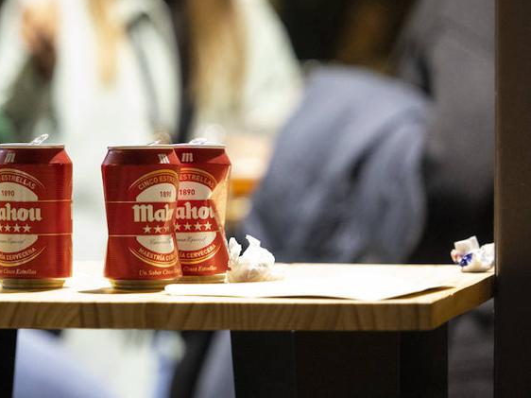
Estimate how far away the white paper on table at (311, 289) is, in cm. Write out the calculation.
Opposite edges: (170, 294), (455, 283)
Real size ≈ 30.7 cm
Apparent size = √((455 - 170)² + (294 - 283)²) = 285 px
Focal length ≈ 3560 px
Distance = focal length × real size / apparent size = 3560 × 30.7 / 285 = 383.5 cm
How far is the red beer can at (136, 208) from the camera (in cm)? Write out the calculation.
Opposite edges: (140, 145), (143, 290)
Real size ≈ 15.9 cm
Apparent size = √((143 - 140)² + (290 - 145)²) = 145 px
Distance = focal length × real size / apparent size = 3560 × 15.9 / 145 = 390.4 cm
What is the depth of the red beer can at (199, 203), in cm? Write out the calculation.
Opposite edges: (202, 143), (202, 281)
Real size ≈ 15.5 cm
Apparent size = 281 - 143 = 138 px
Distance = focal length × real size / apparent size = 3560 × 15.5 / 138 = 399.9 cm
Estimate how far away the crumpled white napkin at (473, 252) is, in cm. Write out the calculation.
Opposite edges: (450, 254), (495, 254)
Real size ≈ 5.3 cm
Apparent size = 495 - 450 = 45 px
Distance = focal length × real size / apparent size = 3560 × 5.3 / 45 = 419.3 cm
